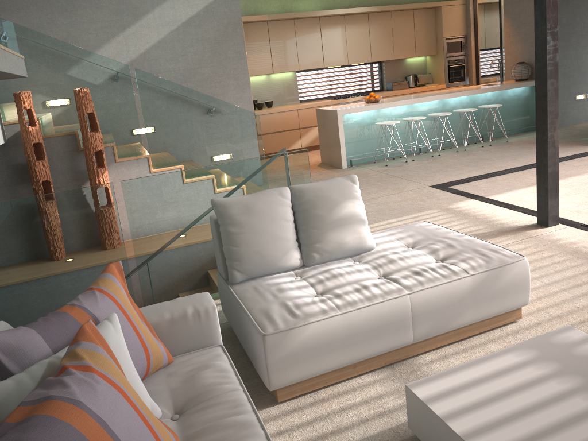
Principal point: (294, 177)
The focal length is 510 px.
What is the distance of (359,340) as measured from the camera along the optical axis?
98.1 inches

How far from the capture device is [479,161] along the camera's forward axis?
283 inches

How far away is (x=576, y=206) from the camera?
487 centimetres

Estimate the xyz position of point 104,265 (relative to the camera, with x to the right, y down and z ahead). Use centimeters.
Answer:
(-126, 58, 336)

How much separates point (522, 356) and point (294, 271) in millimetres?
1317

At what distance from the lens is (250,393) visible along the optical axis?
2554mm

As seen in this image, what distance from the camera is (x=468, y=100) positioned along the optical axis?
8.60 metres

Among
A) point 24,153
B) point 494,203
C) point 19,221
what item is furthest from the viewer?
point 494,203

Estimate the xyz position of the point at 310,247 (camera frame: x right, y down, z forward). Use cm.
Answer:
(10, 42, 306)

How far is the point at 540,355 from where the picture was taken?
218cm

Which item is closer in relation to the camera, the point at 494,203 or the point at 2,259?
the point at 2,259

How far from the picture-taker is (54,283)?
3262 millimetres

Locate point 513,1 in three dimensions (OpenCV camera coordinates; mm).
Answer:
(4029, -3246, 9334)

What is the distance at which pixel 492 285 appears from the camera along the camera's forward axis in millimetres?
2751

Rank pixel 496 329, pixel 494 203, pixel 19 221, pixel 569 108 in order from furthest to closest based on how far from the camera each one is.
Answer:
pixel 569 108
pixel 494 203
pixel 19 221
pixel 496 329

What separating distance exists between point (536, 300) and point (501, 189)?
9.13ft

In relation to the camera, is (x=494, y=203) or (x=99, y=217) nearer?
(x=99, y=217)

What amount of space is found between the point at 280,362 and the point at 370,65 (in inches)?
361

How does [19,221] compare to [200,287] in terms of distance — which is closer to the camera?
[19,221]

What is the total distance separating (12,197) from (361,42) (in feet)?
23.4

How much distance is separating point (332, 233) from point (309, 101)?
7.50 metres

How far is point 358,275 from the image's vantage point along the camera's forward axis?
9.28 feet

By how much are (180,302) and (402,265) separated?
1.28 metres
